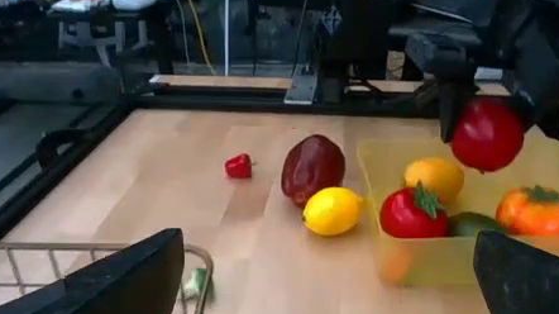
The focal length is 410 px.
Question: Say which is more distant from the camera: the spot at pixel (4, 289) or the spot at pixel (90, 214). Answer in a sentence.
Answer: Ranking the spot at pixel (4, 289) and the spot at pixel (90, 214) by depth, the farther comes out as the spot at pixel (90, 214).

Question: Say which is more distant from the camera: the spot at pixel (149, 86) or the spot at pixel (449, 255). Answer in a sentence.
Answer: Ranking the spot at pixel (149, 86) and the spot at pixel (449, 255) by depth, the farther comes out as the spot at pixel (149, 86).

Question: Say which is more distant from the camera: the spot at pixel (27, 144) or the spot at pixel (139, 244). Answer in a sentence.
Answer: Ranking the spot at pixel (27, 144) and the spot at pixel (139, 244) by depth, the farther comes out as the spot at pixel (27, 144).

